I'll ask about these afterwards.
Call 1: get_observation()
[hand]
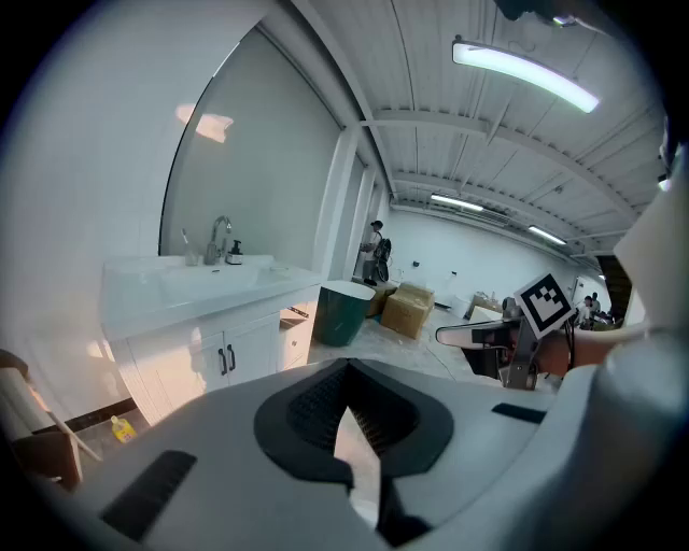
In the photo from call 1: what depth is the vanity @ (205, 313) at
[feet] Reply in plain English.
Depth: 1.2 feet.

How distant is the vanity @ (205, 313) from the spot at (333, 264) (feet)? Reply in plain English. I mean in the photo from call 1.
Straight line: 7.3 feet.

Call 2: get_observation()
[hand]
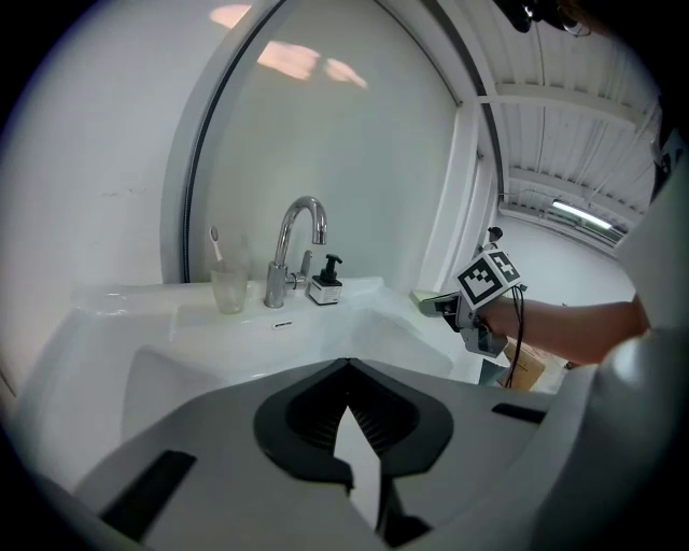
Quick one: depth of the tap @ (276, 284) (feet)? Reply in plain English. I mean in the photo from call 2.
That's 1.2 feet.

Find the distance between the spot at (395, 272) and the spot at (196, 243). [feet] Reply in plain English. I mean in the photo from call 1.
approx 14.8 feet

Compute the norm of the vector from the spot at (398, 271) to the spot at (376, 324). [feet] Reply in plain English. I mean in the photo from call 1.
Somewhere around 8.7 feet.

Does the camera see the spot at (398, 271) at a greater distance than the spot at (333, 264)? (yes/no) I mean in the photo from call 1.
yes

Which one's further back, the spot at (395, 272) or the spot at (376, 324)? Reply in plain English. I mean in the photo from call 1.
The spot at (395, 272) lies farther out.

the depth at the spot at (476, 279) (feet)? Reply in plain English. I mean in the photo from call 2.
0.7 feet or so.

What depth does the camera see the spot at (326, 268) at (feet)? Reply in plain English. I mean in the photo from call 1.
Estimated at 6.8 feet.

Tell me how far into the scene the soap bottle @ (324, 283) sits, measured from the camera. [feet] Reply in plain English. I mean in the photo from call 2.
About 1.4 feet.

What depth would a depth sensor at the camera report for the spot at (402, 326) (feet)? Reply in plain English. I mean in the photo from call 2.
I'd estimate 1.5 feet.

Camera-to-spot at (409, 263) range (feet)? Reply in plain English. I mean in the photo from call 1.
Roughly 14.8 feet from the viewpoint.

